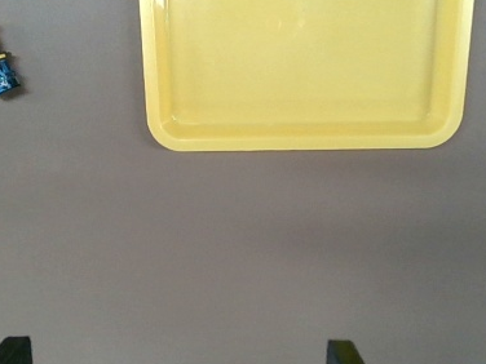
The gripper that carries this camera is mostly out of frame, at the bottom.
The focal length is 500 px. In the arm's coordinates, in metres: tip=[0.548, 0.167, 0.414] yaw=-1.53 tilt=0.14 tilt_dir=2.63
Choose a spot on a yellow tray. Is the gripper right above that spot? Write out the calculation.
Yellow tray: at (151, 10)
Spot straight below the gripper: (231, 138)
Offset right in the picture ≈ -0.082 m
Offset up in the picture ≈ 0.134 m
Picture right, in the arm's axes = (cos(yaw), sin(yaw)) = (cos(-1.53), sin(-1.53)) = (0.041, -0.999)
Picture up, in the arm's axes = (-sin(yaw), cos(yaw)) = (0.999, 0.041)
Move = offset right × picture right + offset up × picture up = -0.082 × (0.041, -0.999) + 0.134 × (0.999, 0.041) = (0.131, 0.087) m
Goal = tip + move = (0.548, 0.167) + (0.131, 0.087) = (0.679, 0.254) m
Distance to move = √(0.131² + 0.087²) = 0.157 m
Lined up (within 0.02 m)? 0.157 ≥ 0.02, so no
